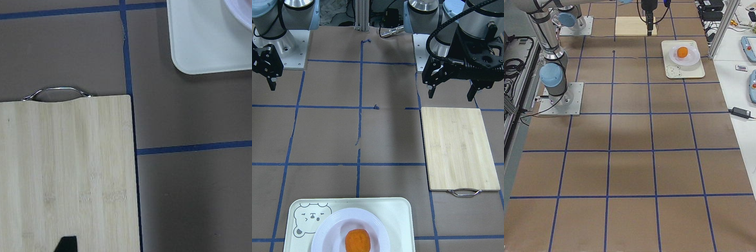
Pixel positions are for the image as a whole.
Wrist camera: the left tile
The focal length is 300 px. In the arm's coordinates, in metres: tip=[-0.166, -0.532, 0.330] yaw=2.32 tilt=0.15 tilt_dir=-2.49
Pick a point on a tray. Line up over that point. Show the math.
Tray: at (211, 45)
Spot straight below the gripper: (149, 177)
Offset right in the picture: about 0.106 m
Offset up in the picture: about 0.215 m
Picture right, in the arm's axes = (cos(yaw), sin(yaw)) = (cos(2.32), sin(2.32)) = (-0.681, 0.732)
Picture up, in the arm's axes = (-sin(yaw), cos(yaw)) = (-0.732, -0.681)
Move = offset right * picture right + offset up * picture up = 0.106 * (-0.681, 0.732) + 0.215 * (-0.732, -0.681) = (-0.230, -0.069) m
New position = tip + move = (-0.166, -0.532) + (-0.230, -0.069) = (-0.396, -0.601) m
Distance to move = sqrt((-0.230)^2 + (-0.069)^2) = 0.240 m
Already lined up (within 0.02 m)? 0.240 >= 0.02, so no
